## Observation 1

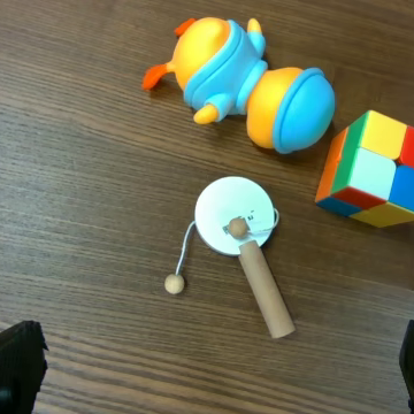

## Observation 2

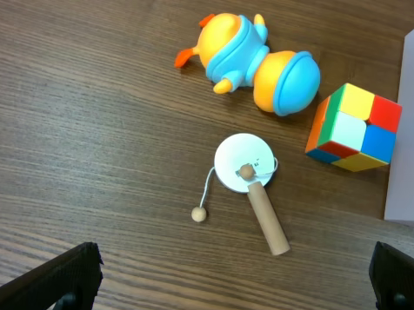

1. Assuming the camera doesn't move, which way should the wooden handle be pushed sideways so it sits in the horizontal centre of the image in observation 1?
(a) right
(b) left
b
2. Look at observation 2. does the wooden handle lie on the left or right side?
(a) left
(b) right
b
